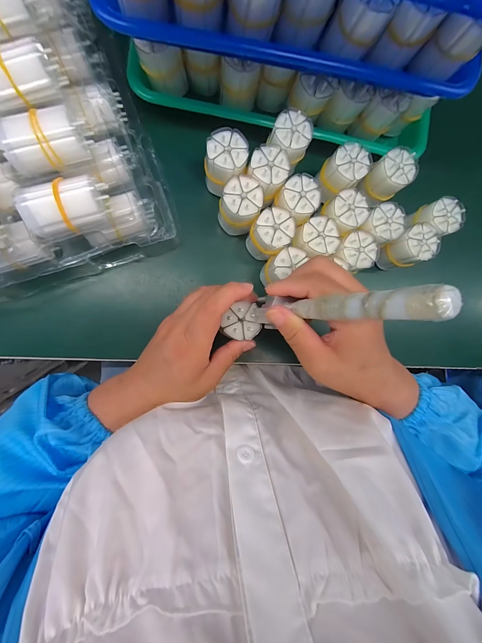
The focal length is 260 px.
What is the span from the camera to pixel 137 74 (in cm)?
26.1

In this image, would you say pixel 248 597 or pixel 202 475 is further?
pixel 202 475

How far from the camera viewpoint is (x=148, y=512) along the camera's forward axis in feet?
0.504

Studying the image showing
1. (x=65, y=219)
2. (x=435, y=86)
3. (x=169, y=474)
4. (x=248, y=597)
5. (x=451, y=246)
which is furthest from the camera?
(x=451, y=246)

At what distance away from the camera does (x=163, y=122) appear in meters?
0.286

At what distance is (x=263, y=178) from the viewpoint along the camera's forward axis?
248 mm

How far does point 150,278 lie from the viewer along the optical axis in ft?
0.949

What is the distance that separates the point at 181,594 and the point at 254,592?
0.035 meters

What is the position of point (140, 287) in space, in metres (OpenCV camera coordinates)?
(-0.109, -0.036, 0.286)

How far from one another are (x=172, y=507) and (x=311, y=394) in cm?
14.3

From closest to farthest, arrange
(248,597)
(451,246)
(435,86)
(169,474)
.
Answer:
(248,597) → (169,474) → (435,86) → (451,246)

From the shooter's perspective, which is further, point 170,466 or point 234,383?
point 234,383

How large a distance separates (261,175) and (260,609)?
0.295m

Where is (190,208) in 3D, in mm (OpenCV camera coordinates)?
(-56, -125, 293)

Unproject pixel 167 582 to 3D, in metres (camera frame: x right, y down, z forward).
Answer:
(-0.036, 0.128, 0.129)

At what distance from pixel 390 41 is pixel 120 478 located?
1.273 feet

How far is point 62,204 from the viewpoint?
0.203m

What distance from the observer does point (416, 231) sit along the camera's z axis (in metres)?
0.271

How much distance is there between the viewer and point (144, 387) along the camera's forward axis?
234 millimetres

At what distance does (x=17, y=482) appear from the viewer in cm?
21.4

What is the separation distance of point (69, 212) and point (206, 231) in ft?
0.432

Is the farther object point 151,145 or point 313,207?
point 151,145

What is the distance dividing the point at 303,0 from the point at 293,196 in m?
0.130
